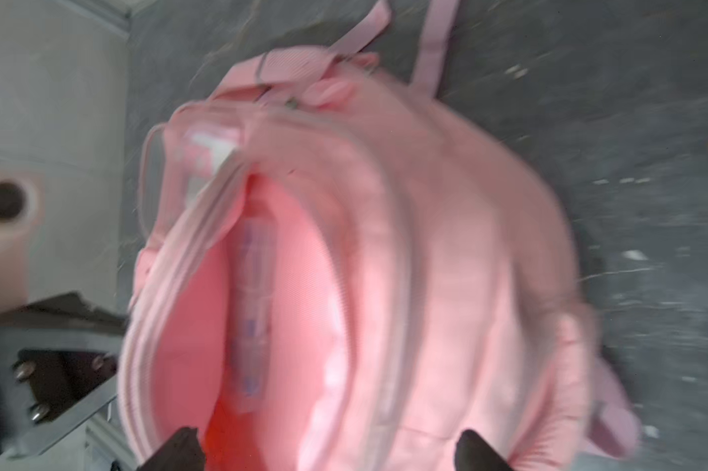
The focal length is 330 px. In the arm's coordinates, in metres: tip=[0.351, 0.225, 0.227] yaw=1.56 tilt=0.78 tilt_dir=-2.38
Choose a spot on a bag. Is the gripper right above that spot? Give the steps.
Bag: pixel (362, 313)
Where the gripper would land: (417, 376)
Offset right in the image ≈ -0.019 m
Offset up in the image ≈ 0.028 m
Image right, in the arm's axes = (cos(yaw), sin(yaw)) = (cos(1.56), sin(1.56)) = (0.011, 1.000)
Image up, in the arm's axes = (-sin(yaw), cos(yaw)) = (-1.000, 0.011)
Move = offset right × image right + offset up × image up = -0.019 × (0.011, 1.000) + 0.028 × (-1.000, 0.011) = (-0.028, -0.019) m
Target = tip + move = (0.351, 0.225) + (-0.028, -0.019) = (0.323, 0.206) m
Length of the move = √((-0.028)² + (-0.019)²) = 0.034 m
Lined up (within 0.02 m)? 0.034 ≥ 0.02, so no
